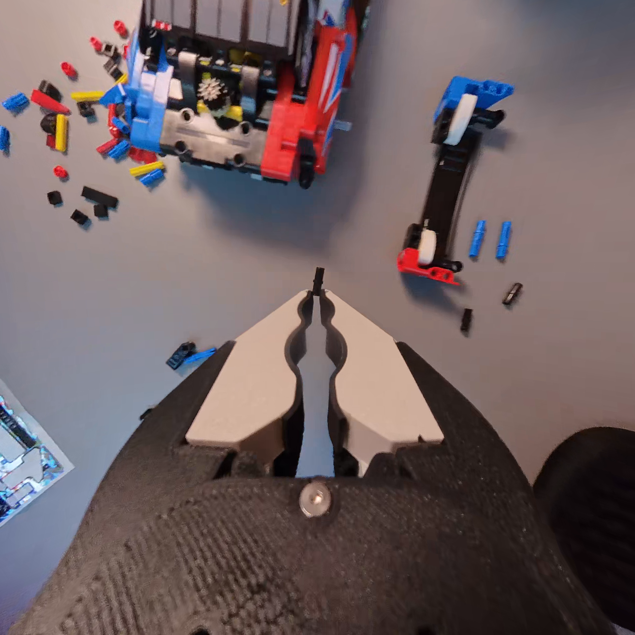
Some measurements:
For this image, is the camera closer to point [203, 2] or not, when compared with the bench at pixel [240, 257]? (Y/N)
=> Y.
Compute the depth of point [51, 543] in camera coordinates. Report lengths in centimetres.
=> 20.9 cm.
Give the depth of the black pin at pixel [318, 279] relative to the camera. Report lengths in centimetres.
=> 15.1 cm.
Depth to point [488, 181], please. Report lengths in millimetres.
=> 184 mm.
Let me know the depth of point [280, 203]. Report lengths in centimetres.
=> 19.0 cm.
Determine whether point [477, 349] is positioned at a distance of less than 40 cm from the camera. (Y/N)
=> Y.
